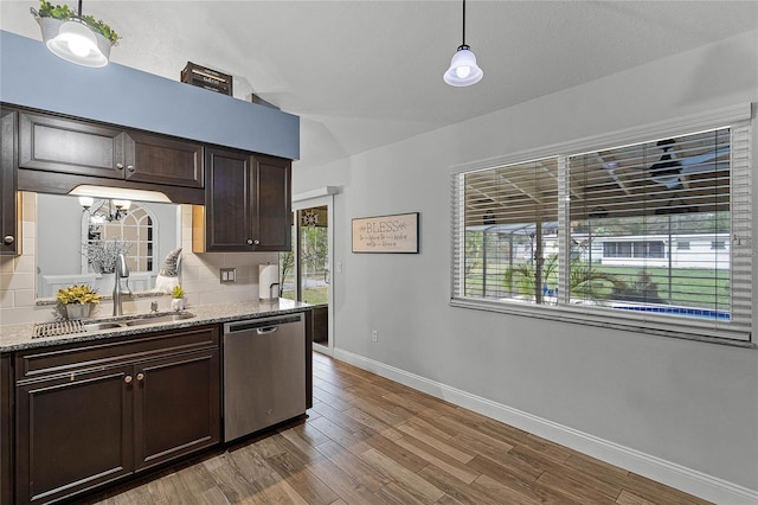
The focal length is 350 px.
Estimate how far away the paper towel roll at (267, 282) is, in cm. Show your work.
Endpoints: (269, 264), (269, 300)
True size ≈ 32.4 cm
Apparent size = 300 − 264 = 36 px
Distance = focal length × true size / apparent size = 350 × 32.4 / 36 = 315.0 cm
